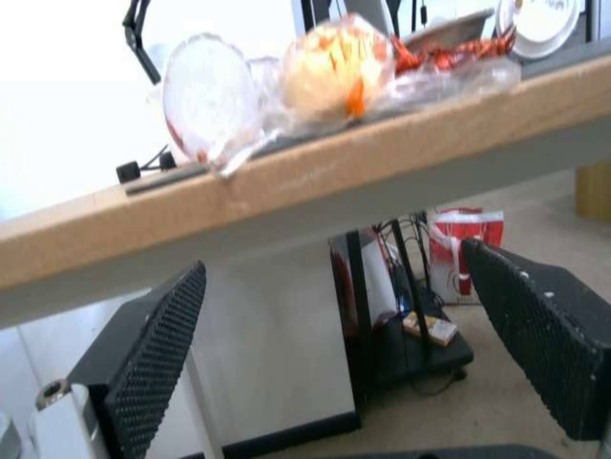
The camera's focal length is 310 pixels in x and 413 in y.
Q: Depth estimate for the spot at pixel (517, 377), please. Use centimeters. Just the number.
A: 100.6
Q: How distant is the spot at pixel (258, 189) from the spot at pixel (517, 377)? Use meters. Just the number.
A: 1.155
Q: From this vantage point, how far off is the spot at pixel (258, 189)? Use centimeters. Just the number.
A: 16.8
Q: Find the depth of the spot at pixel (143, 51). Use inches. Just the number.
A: 26.7
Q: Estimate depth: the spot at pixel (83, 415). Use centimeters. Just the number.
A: 6.1
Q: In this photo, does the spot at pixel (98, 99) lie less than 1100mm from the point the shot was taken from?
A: yes
